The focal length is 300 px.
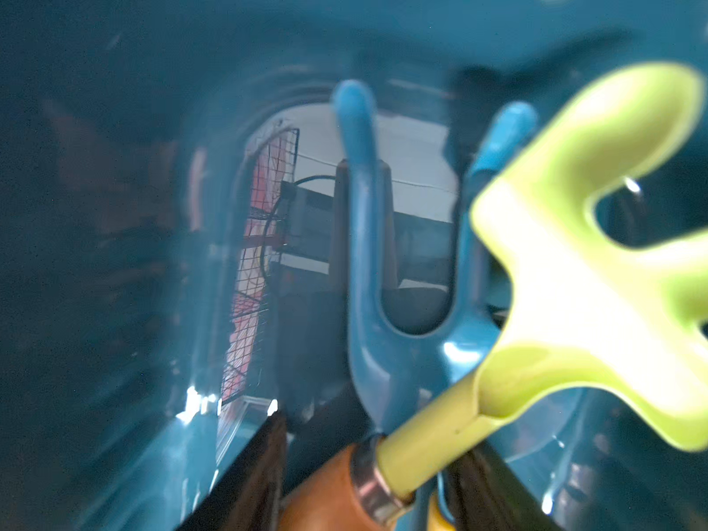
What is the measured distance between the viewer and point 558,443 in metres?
0.105

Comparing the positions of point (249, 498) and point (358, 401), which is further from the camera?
point (358, 401)

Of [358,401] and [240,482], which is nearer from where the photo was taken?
[240,482]

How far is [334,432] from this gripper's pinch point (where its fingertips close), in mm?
10

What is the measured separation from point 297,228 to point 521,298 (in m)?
0.061

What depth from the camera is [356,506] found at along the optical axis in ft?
0.224

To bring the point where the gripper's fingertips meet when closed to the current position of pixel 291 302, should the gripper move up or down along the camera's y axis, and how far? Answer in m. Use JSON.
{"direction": "up", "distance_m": 0.039}

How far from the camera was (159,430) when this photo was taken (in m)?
0.102

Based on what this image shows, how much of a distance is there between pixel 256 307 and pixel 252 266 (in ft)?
0.040

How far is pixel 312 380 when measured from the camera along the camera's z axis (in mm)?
96

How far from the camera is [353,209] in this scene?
0.083 m

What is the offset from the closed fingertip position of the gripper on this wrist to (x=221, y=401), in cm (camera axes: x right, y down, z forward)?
(-4.7, -0.8, 0.3)

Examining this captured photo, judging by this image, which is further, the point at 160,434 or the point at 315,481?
the point at 160,434

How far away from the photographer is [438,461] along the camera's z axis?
0.065 metres

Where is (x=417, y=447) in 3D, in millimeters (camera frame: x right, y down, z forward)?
(14, 38, 66)

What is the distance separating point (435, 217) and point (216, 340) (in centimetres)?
7.6

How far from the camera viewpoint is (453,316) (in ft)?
0.294

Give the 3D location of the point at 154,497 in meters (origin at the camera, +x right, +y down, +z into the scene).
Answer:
(-0.070, 0.076, 0.108)

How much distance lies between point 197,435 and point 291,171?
0.087 m

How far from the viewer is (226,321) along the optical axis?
0.309 ft

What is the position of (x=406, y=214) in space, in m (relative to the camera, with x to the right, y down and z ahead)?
(0.015, -0.014, 0.085)

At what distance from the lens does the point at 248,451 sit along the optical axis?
0.076 metres

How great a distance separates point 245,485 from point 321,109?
8.5 cm

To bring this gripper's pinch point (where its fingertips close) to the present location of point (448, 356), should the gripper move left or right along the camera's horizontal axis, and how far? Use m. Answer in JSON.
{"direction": "right", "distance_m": 0.025}
